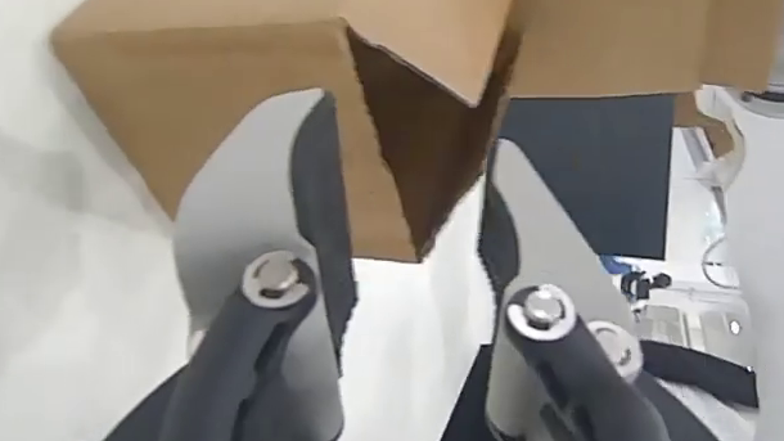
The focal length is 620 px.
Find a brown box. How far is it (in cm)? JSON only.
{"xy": [427, 1], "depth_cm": 14.9}
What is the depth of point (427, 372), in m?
0.458
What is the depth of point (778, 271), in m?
0.393
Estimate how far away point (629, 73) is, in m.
0.205
